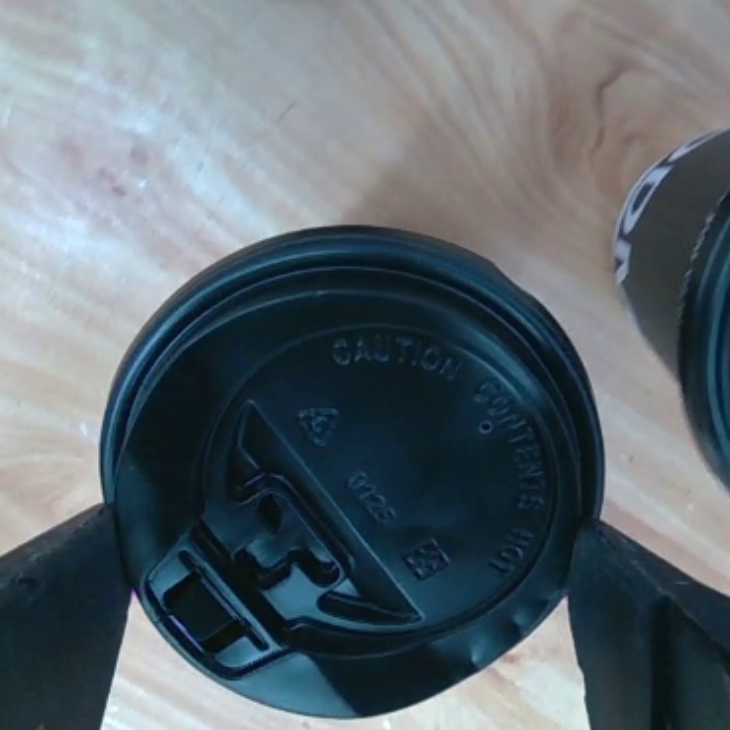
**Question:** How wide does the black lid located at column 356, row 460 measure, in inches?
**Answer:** 3.2 inches

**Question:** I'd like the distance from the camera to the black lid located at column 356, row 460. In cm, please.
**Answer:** 14.0 centimeters

